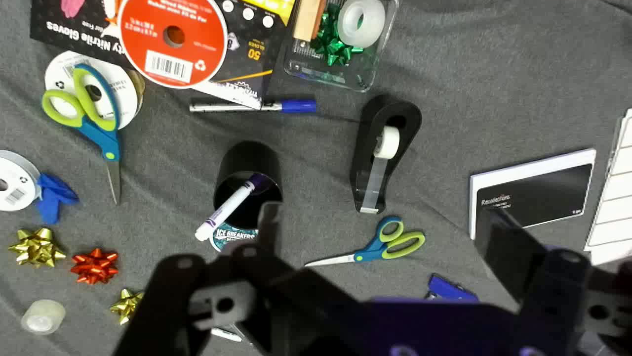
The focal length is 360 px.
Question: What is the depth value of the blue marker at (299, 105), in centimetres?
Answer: 47.4 centimetres

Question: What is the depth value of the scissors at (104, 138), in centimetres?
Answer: 45.1 centimetres

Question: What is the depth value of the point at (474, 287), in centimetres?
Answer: 69.8 centimetres

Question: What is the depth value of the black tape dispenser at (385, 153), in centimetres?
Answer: 47.1 centimetres

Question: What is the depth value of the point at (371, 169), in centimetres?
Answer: 48.9 centimetres

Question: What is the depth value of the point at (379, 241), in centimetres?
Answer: 60.9 centimetres

